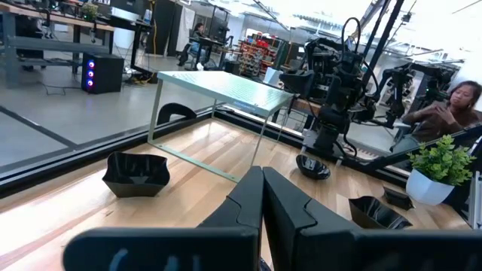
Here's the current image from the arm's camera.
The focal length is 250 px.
For a two-finger grasp, how wide is the wavy plate? In inches, please. Roughly is fine.
about 3 inches
Camera distance of the wavy plate? In inches, please. Roughly is fine.
about 16 inches
